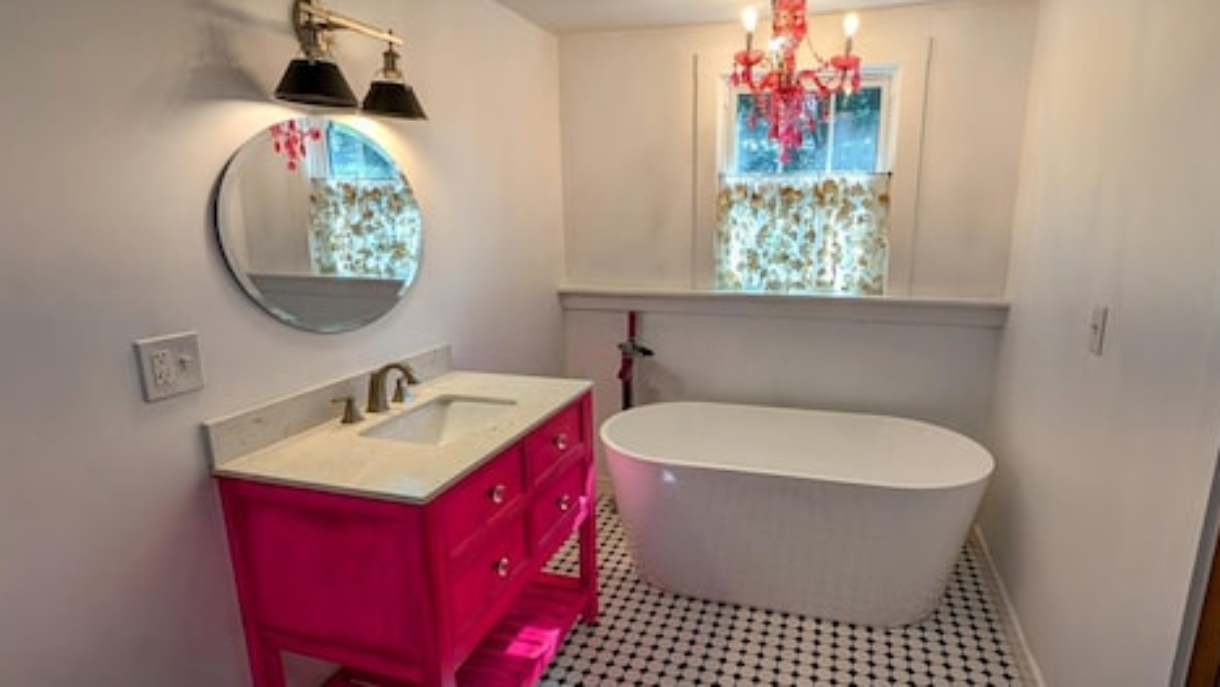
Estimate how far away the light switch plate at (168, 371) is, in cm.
131.2
